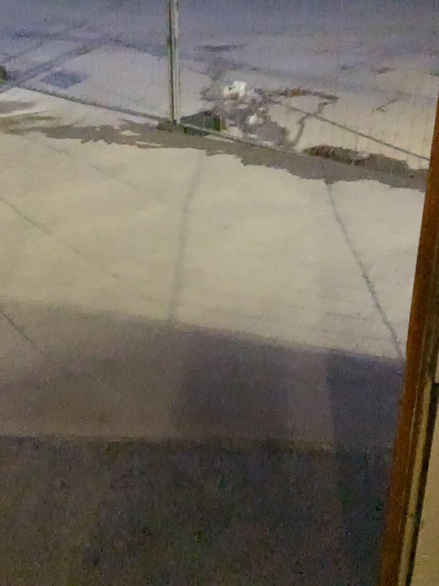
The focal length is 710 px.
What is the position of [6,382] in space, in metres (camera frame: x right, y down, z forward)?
(-0.78, 0.33, 2.61)

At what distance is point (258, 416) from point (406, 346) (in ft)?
4.41

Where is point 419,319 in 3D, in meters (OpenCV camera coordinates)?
(0.30, 0.04, 1.07)

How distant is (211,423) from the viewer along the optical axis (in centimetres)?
238

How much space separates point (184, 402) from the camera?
2.49 m

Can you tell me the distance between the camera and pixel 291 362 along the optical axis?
2731 mm

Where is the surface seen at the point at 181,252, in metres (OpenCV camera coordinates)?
(-0.20, -0.22, 3.82)

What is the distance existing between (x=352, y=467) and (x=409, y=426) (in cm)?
111

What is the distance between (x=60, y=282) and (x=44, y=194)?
1527mm

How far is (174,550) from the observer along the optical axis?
1.86 meters

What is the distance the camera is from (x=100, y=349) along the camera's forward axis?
2845mm

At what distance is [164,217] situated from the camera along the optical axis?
433 cm

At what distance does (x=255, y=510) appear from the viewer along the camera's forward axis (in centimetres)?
199

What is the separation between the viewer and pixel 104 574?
5.90ft

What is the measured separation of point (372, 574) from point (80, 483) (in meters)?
0.86

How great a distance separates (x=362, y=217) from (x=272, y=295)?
1.18 metres

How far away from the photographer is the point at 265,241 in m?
3.92

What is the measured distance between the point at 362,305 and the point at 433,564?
81.4 inches
